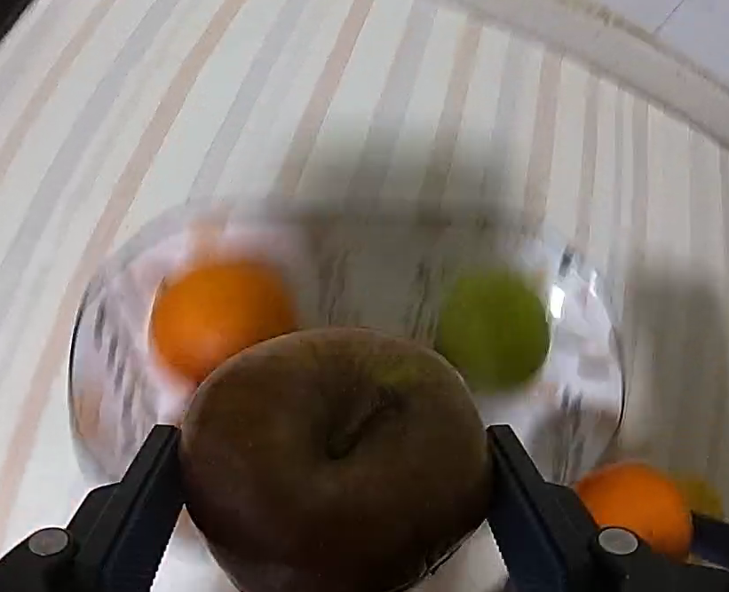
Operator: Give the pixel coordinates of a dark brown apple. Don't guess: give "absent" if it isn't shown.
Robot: (x=333, y=484)
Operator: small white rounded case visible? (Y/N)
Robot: N
